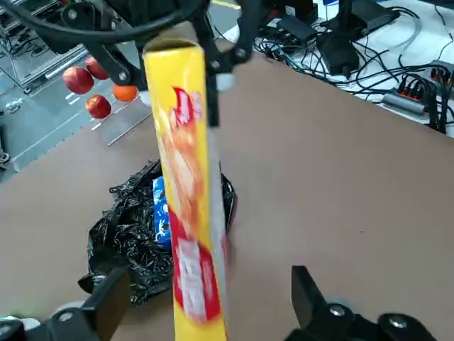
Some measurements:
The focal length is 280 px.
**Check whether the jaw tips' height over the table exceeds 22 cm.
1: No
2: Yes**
2

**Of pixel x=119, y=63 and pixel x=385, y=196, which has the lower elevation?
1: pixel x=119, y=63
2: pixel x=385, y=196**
2

